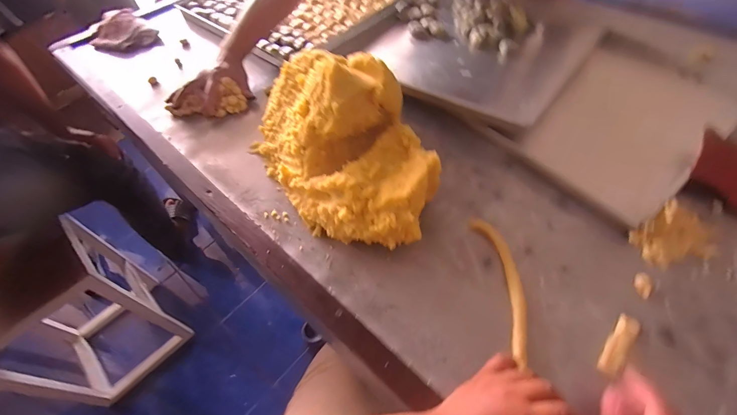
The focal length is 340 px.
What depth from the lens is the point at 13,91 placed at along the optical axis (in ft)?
2.339

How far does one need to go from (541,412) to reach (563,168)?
441mm

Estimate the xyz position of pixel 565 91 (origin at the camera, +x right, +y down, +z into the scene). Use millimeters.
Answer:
(414, -244, 711)

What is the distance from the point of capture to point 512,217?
56.7cm

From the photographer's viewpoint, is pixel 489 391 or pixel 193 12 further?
pixel 193 12

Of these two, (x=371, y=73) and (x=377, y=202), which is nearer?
(x=377, y=202)

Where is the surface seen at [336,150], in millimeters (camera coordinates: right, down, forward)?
(-57, -100, 590)

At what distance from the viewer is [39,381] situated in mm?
824

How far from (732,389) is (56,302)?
120.7 cm

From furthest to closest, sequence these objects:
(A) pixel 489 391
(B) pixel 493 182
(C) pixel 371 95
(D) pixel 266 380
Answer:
(D) pixel 266 380 → (B) pixel 493 182 → (C) pixel 371 95 → (A) pixel 489 391

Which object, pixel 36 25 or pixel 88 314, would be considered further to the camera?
pixel 36 25

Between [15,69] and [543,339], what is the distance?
1.095m

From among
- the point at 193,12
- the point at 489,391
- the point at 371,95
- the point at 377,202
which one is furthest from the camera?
the point at 193,12

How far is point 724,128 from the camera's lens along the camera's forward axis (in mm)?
612

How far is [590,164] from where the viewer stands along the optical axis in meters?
0.623

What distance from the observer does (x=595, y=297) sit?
19.13 inches

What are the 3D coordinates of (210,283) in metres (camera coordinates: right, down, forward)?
(-0.692, 0.330, 1.475)

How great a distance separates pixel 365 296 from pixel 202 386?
0.951 metres

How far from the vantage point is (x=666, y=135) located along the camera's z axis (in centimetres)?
62.7

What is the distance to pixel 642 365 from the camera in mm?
422

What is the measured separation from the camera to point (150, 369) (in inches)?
43.07

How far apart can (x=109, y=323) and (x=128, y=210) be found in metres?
0.433

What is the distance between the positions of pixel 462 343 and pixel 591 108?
551mm
